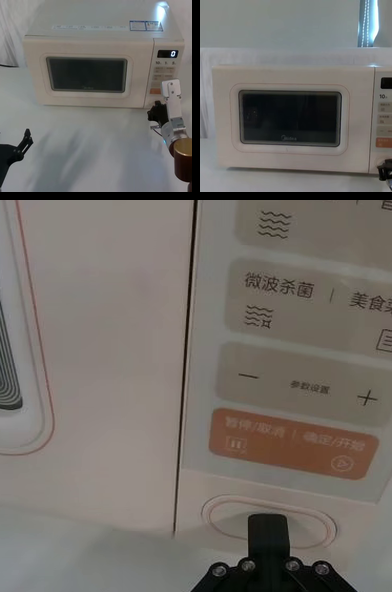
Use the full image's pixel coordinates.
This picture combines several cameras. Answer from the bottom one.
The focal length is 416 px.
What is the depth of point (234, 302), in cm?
11.9
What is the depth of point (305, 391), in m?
0.134
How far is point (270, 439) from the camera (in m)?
0.147
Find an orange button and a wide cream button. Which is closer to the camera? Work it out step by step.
Orange button: pixel (291, 441), depth ~ 14.6 cm
Wide cream button: pixel (227, 515), depth ~ 17.5 cm
Depths: 14.6 < 17.5
Answer: orange button
